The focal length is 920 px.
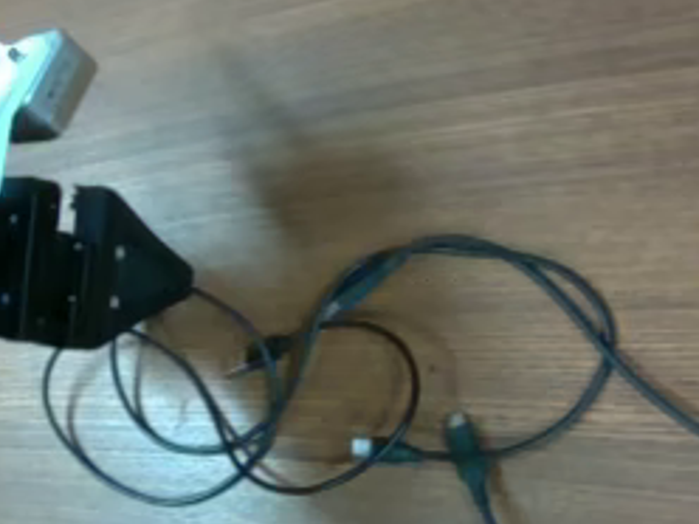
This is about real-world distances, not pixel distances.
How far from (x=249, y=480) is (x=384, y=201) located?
146mm

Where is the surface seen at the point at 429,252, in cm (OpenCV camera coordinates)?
(3.4, -0.4, 42.0)

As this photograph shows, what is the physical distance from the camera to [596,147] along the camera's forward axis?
405 millimetres

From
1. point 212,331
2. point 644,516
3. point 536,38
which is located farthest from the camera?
point 212,331

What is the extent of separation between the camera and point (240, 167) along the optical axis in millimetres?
476

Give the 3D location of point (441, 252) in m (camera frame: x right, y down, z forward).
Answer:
(0.039, -0.004, 0.417)

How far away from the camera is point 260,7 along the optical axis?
0.496 metres

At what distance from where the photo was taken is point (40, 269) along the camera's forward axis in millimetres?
339

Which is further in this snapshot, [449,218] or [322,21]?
[322,21]

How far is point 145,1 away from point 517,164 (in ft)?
0.813

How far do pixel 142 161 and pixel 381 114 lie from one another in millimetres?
141

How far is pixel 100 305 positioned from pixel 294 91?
17.4cm

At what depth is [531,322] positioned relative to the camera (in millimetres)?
396

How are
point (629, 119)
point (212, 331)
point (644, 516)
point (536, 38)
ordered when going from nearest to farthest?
1. point (644, 516)
2. point (629, 119)
3. point (536, 38)
4. point (212, 331)

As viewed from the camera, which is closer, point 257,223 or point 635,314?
point 635,314

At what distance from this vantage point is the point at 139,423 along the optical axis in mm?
461

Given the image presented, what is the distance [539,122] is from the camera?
0.417 metres

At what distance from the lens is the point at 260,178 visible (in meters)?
0.469

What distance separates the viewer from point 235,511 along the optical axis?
0.427 metres

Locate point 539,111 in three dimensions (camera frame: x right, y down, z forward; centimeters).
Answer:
(8.0, -6.4, 41.8)

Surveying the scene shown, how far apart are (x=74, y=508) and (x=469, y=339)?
0.748 ft

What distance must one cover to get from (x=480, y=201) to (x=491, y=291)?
1.63 inches
